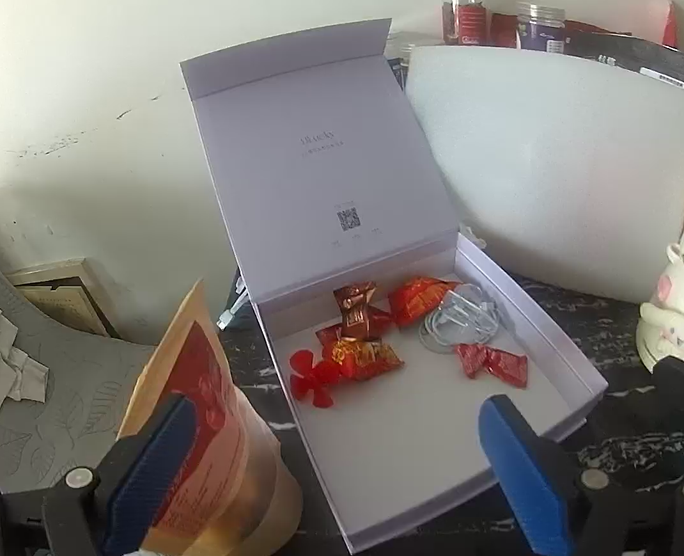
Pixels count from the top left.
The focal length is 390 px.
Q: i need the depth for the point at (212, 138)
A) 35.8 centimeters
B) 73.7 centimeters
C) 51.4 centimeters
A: A
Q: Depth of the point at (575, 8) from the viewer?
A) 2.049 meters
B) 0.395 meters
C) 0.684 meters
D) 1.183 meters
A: B
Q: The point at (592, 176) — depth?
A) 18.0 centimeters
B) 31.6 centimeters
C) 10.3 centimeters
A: B
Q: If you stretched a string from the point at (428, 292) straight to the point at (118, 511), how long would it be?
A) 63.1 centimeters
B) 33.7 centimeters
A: B
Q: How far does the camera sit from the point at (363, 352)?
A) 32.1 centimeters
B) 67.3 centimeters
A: A
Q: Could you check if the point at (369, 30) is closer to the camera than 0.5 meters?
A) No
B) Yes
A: B
